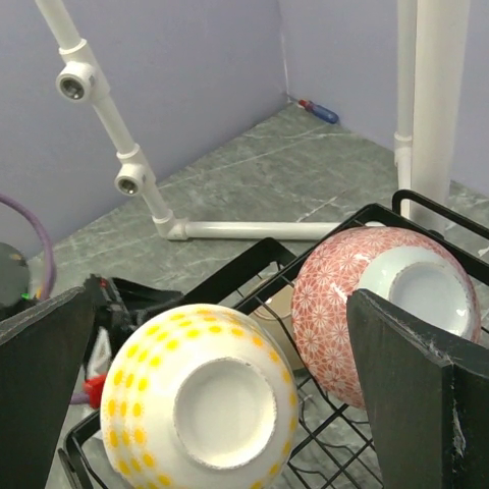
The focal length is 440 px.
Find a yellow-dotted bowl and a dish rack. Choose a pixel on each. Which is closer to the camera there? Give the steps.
Yellow-dotted bowl: at (200, 394), depth ≈ 21.6 cm
Dish rack: at (334, 460), depth ≈ 42.9 cm
Comparison: 21.6 < 42.9
Answer: yellow-dotted bowl
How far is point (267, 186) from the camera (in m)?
0.76
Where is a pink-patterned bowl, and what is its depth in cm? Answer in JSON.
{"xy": [385, 260], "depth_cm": 23.8}
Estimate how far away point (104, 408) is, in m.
0.25
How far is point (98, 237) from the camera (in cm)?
77.5
